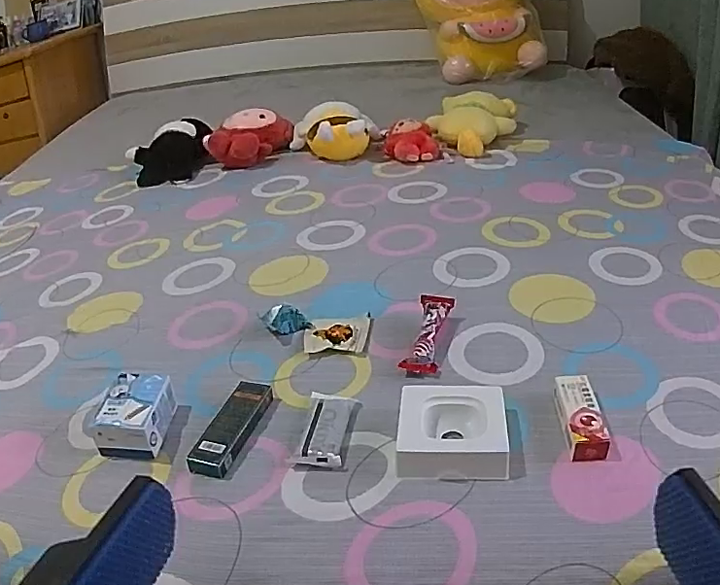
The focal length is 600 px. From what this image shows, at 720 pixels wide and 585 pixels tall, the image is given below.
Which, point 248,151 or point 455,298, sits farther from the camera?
point 248,151

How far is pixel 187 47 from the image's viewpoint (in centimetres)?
209.1

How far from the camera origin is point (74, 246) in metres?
0.997

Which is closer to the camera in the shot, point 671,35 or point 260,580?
point 260,580

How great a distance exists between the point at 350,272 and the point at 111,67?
6.121 ft

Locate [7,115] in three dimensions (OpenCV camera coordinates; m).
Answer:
(-1.271, -0.634, 1.806)

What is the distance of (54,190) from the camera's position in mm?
1282

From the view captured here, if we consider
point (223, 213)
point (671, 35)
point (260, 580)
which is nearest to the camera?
point (260, 580)

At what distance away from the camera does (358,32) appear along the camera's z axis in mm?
2031

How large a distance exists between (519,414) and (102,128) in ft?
5.464

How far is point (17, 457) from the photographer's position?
542mm

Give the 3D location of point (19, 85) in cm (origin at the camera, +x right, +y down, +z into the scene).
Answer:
(-119.0, -71.6, 174.3)

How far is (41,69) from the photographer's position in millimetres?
1781

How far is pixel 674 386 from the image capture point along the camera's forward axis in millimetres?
551

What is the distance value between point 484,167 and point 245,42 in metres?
1.348

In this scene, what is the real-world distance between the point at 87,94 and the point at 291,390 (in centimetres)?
203.7

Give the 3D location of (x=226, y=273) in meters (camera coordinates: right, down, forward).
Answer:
(-0.191, -0.028, 0.844)

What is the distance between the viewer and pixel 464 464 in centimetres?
47.8

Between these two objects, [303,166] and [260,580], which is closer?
[260,580]

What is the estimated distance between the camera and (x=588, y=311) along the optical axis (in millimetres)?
687

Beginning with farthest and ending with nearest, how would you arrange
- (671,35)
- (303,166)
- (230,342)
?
(671,35)
(303,166)
(230,342)

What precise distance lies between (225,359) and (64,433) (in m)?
0.204

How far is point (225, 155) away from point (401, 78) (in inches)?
34.75
